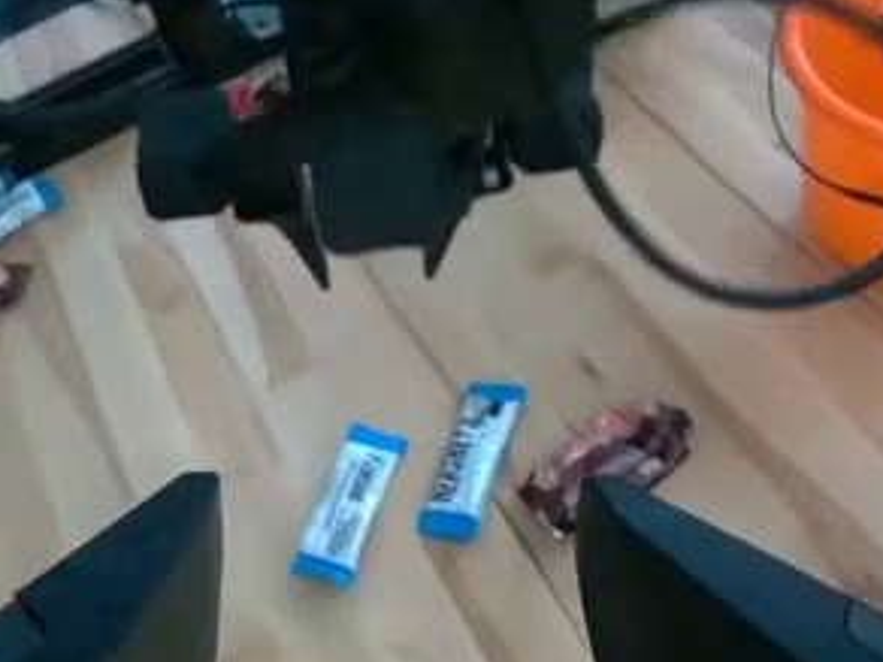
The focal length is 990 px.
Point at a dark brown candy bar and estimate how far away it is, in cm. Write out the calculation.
Location: (627, 445)
Edge pixels: (542, 519), (675, 409)
Apparent size = √((675 - 542)² + (519 - 409)²) = 173 px
Actual size ≈ 8.9 cm
Depth = focal length × actual size / apparent size = 990 × 8.9 / 173 = 50.9 cm
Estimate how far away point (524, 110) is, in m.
0.319
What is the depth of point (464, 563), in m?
0.496
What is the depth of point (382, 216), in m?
0.353
